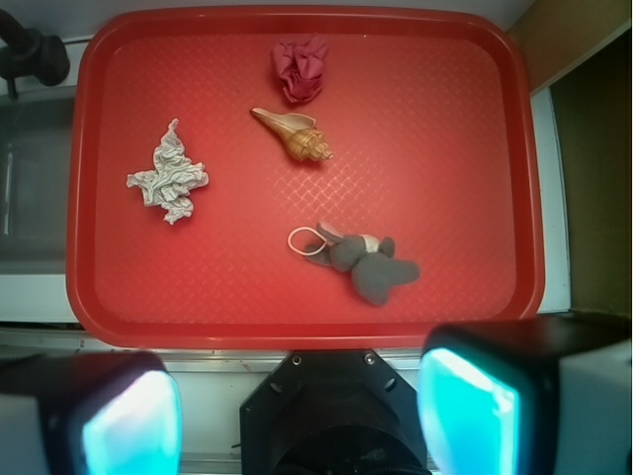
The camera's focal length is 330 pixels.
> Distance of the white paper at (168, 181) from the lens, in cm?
24.7 centimeters
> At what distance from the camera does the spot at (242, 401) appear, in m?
0.260 meters
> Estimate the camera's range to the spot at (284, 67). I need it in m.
0.250 meters
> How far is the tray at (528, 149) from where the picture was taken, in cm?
26.6 centimeters
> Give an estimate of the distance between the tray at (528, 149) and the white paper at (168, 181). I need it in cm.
29.7 centimeters
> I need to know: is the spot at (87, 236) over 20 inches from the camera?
no
